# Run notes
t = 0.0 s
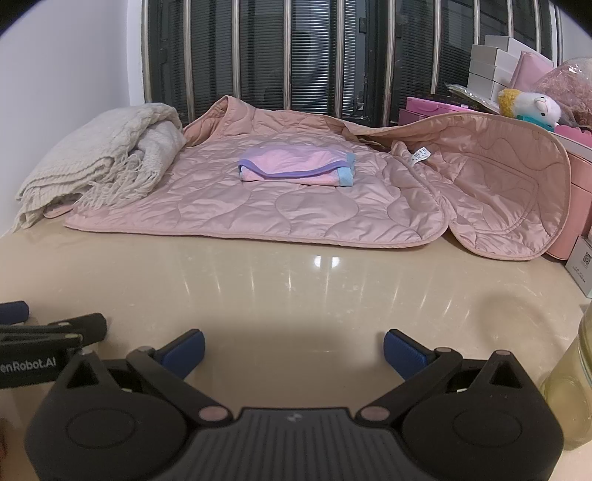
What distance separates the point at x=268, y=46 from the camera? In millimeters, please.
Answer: Its depth is about 562 millimeters.
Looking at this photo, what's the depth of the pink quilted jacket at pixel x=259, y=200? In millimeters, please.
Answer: 299 millimeters or so.
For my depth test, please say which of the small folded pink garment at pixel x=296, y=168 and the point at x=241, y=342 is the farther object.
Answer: My answer is the small folded pink garment at pixel x=296, y=168.
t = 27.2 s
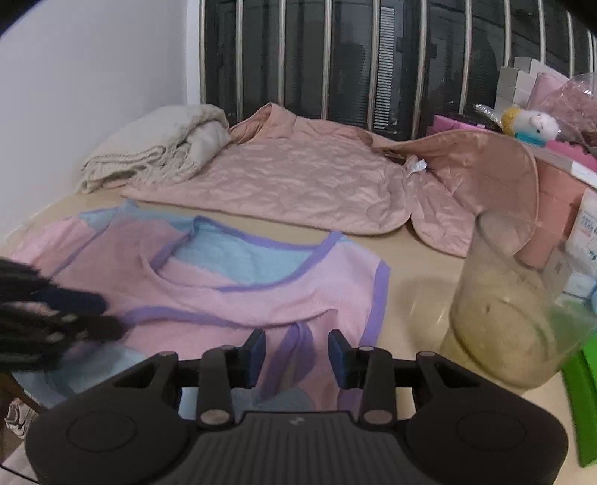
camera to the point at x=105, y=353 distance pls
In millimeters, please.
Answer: About 160 millimeters from the camera.
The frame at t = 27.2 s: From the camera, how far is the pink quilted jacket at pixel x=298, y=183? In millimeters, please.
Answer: Depth: 421 millimeters.
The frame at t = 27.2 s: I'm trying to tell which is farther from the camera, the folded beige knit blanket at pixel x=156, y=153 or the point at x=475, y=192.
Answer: It's the folded beige knit blanket at pixel x=156, y=153.
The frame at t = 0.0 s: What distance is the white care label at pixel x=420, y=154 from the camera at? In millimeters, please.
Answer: Roughly 351 millimeters.
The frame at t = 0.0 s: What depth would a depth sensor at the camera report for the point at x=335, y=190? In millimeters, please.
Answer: About 324 millimeters from the camera.
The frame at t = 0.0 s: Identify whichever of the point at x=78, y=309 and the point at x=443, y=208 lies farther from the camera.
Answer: The point at x=443, y=208, I'd say.
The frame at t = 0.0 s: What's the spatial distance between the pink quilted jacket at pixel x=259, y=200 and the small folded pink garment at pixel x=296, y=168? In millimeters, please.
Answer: 81 millimeters or so.
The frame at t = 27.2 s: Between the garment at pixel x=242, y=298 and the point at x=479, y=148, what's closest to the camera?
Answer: The nearer one is the garment at pixel x=242, y=298.
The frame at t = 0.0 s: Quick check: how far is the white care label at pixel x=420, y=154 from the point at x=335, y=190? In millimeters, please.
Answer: approx 155 millimeters
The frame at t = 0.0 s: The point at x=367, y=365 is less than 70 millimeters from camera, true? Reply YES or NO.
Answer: NO
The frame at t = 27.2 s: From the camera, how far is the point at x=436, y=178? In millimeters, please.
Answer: I'd estimate 486 millimeters.
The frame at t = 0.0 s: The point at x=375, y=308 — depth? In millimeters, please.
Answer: Around 180 millimeters.
